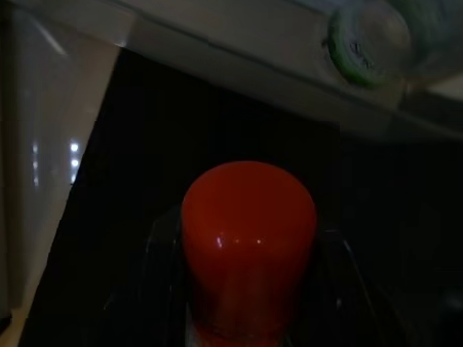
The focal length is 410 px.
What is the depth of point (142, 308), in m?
0.07
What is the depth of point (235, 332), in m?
0.08
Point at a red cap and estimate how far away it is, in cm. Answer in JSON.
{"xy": [247, 214], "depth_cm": 7.2}
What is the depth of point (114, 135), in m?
0.58
